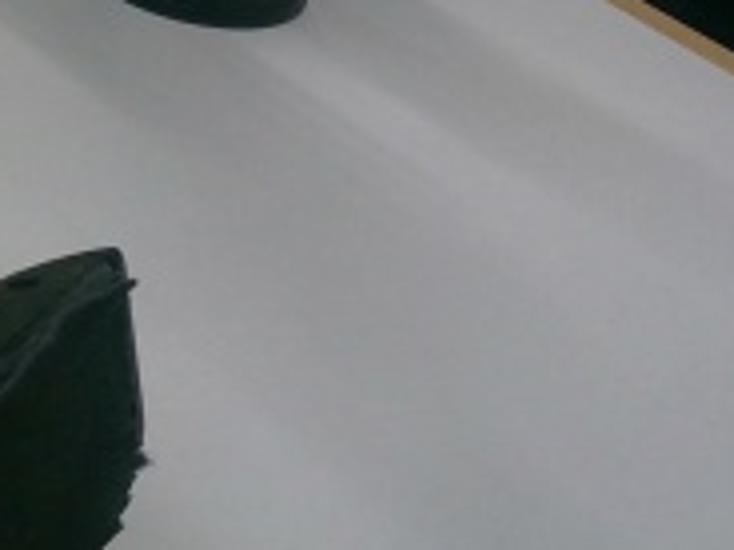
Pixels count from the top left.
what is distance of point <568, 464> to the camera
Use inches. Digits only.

7.6

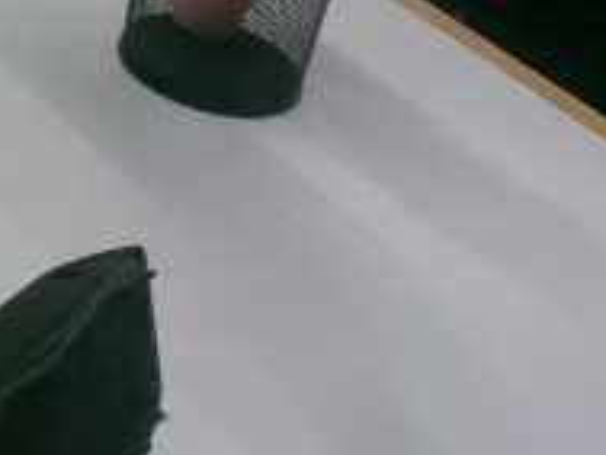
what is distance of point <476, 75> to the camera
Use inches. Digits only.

17.0

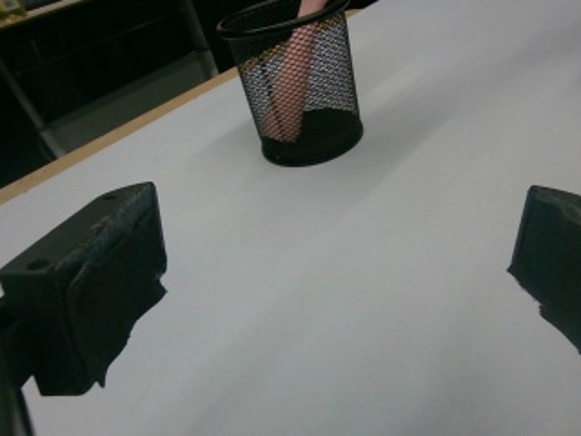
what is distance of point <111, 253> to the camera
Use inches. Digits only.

3.1

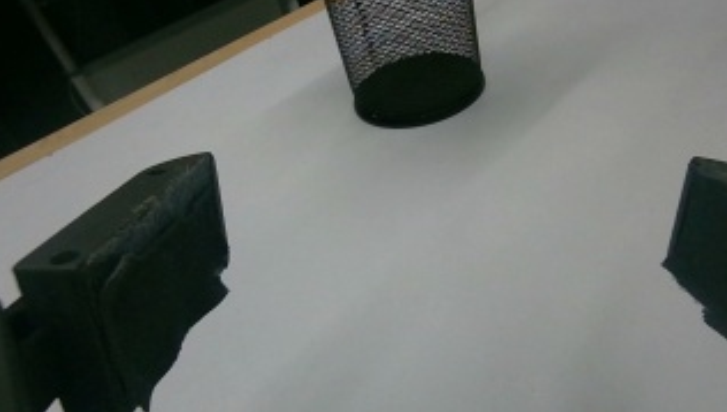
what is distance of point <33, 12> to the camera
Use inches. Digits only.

54.5

